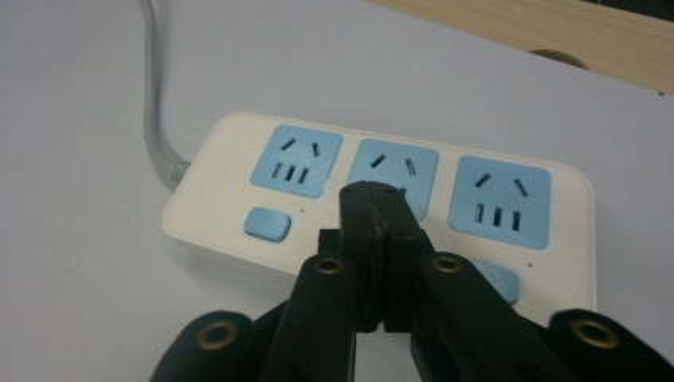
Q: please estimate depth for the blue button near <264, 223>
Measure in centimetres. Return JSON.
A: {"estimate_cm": 13.7}
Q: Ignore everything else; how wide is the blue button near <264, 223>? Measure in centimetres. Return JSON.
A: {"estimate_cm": 1.2}
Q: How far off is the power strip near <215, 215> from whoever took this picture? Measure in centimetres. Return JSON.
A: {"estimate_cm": 14.5}
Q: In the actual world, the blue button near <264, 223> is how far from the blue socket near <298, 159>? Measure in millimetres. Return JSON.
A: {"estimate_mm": 33}
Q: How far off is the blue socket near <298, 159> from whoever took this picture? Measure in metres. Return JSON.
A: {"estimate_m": 0.153}
